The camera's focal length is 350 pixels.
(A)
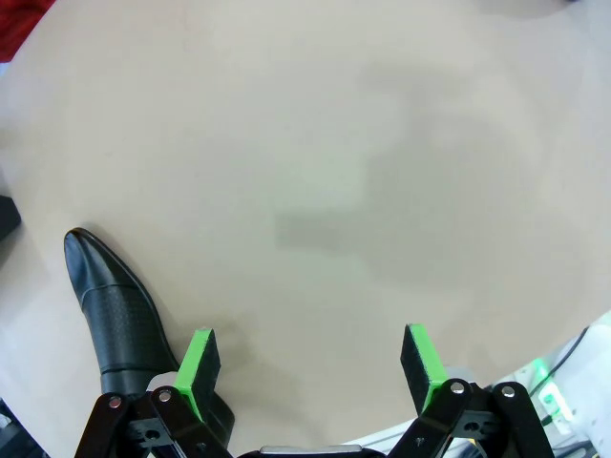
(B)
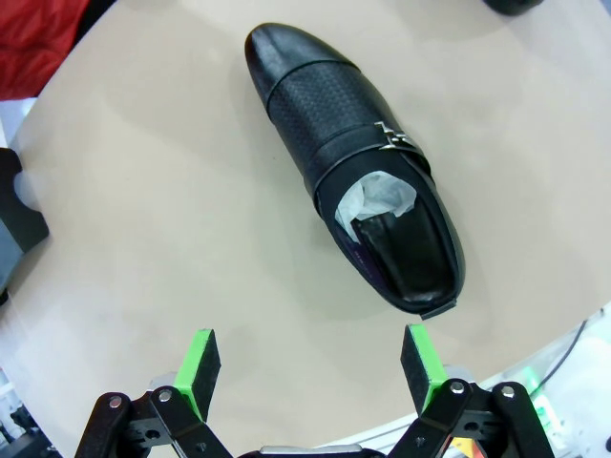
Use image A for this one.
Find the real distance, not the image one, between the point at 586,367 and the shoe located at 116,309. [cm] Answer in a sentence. Taking depth into account, the point at 586,367 and the shoe located at 116,309 are 57.4 cm apart.
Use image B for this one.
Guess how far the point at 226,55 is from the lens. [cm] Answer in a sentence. The picture puts the point at 226,55 at a depth of 29.9 cm.
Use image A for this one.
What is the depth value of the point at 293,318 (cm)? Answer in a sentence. From the lens, the point at 293,318 is about 29.8 cm away.
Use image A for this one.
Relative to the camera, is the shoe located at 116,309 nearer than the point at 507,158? no
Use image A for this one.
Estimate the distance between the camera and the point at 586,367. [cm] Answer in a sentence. In camera coordinates, the point at 586,367 has a depth of 33.9 cm.
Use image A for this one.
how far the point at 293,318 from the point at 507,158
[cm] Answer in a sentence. Measured in 3D, the distance from the point at 293,318 to the point at 507,158 is 22.4 cm.
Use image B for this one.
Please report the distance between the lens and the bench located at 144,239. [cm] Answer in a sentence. Measured from the camera, the bench located at 144,239 is 35.8 cm away.
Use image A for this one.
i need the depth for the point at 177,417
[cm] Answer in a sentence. The distance between the camera and the point at 177,417 comes out to 8.4 cm.
